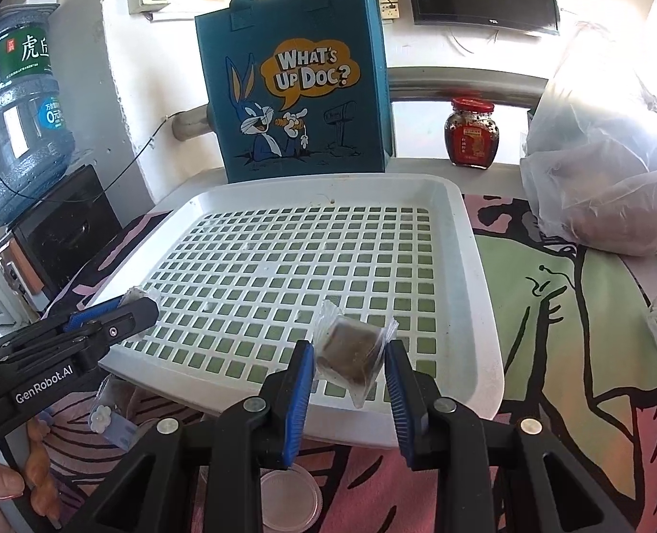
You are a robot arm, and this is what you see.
Q1. Point (x=388, y=262) is how far from point (x=166, y=300), in metres? Digits only.
A1. 0.191

Q2. Point (x=259, y=129) is how far from point (x=465, y=34), in metres? Digits only.
A2. 1.284

Q3. Point (x=378, y=301) is how far from point (x=288, y=496), in metres? Digits only.
A3. 0.133

Q4. Report the depth value at point (x=259, y=129). (in metres) Digits only.
A4. 0.399

Q5. Which one's further back, point (x=378, y=301) or point (x=388, y=262)?
A5. point (x=388, y=262)

Q6. How much more distant from the viewpoint is point (x=153, y=342) than point (x=288, y=496), in metres? Digits only.
A6. 0.080

Q7. How far off is point (x=465, y=34) from whoever took this picture, in metres? Digits only.
A7. 0.950

Q8. Would you say point (x=166, y=300) sits under 0.3 meters away from the camera?
A8. Yes.

